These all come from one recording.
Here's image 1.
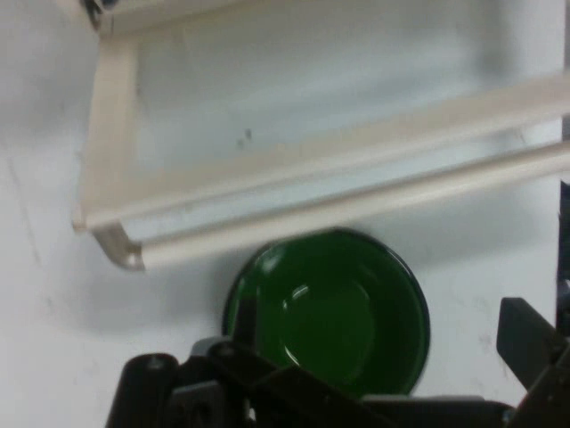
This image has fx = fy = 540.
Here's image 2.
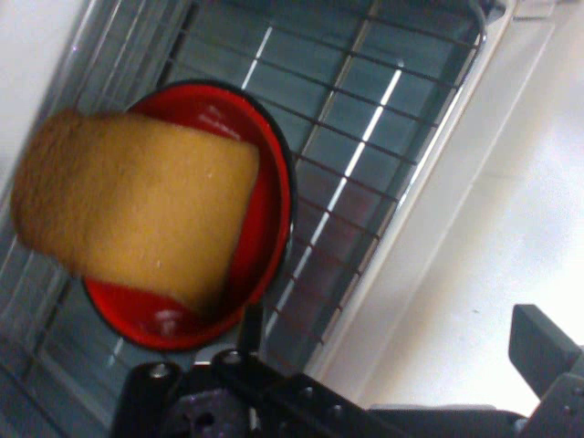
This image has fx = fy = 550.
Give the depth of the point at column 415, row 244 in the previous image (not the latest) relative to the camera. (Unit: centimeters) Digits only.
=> 48.2
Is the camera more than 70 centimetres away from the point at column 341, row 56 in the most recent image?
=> nope
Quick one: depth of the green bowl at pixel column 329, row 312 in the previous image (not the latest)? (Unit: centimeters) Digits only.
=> 46.7
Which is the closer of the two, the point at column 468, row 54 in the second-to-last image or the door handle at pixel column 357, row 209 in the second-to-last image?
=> door handle at pixel column 357, row 209 in the second-to-last image
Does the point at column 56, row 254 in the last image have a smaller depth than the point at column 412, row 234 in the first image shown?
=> yep
